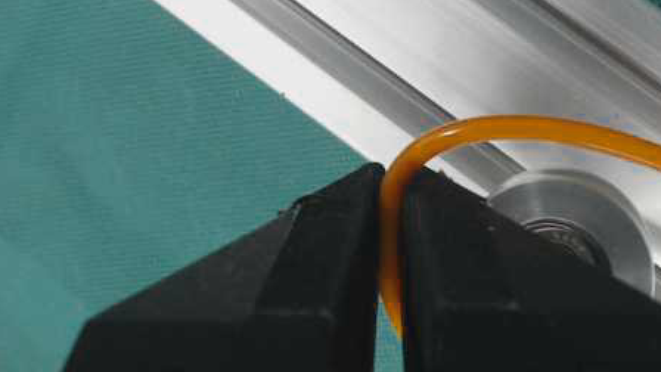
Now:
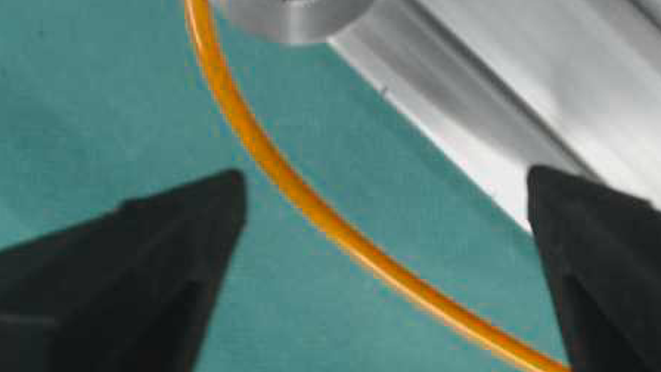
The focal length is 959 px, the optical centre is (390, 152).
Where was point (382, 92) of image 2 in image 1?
hidden
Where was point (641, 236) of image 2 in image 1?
on the gripper
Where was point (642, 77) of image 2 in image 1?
out of view
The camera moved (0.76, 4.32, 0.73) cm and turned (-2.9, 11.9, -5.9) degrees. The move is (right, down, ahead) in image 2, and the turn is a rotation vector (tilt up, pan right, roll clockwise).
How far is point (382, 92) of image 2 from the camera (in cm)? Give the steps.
In image 1: hidden, so can't triangulate
Estimated depth ≈ 18.4 cm
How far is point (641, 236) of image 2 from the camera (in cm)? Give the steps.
In image 1: it moves with the camera, so can't triangulate
Estimated depth ≈ 11.0 cm
